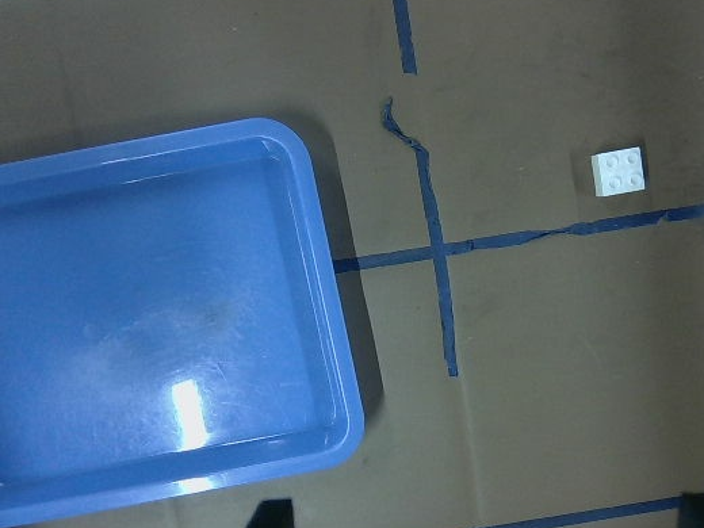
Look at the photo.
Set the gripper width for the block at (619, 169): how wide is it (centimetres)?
around 3.9 centimetres
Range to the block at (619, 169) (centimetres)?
around 46.4 centimetres
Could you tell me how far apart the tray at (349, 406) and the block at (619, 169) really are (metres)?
around 0.266 metres
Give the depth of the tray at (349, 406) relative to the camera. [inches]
around 18.6 inches
